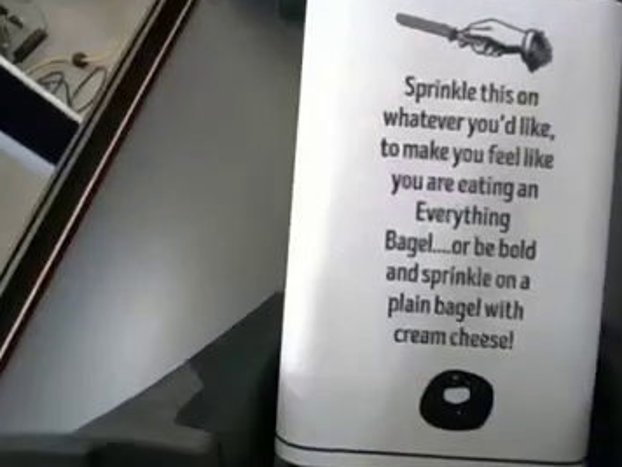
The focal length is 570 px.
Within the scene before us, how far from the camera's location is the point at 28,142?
1.321m

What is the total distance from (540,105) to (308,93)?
0.098ft

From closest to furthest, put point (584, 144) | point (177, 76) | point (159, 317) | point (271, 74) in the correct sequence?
point (584, 144) < point (159, 317) < point (271, 74) < point (177, 76)

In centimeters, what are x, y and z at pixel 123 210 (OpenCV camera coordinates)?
(-13.2, -1.6, 41.6)

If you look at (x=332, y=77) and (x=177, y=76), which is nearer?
(x=332, y=77)

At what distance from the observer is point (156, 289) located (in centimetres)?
36.0

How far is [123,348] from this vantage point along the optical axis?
35.0cm

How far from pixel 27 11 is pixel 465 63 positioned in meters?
3.591

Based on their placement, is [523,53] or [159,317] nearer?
[523,53]

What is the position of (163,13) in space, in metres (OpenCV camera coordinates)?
(-0.126, -0.190, 0.494)

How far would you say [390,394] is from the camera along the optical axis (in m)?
0.073

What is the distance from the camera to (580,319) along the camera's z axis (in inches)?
2.75

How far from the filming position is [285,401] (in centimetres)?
7.6

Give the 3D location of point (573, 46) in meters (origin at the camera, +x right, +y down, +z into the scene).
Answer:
(0.033, -0.024, 0.068)

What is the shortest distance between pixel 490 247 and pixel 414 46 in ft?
0.089

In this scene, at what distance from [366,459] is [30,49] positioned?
321.8 cm

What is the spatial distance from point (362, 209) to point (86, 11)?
3.076 meters

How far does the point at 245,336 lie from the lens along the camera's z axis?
85mm

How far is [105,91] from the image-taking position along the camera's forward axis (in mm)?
472

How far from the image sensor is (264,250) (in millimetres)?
329

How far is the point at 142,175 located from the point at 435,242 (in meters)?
0.381

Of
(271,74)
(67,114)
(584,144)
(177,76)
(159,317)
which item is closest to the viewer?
(584,144)

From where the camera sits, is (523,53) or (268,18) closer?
(523,53)
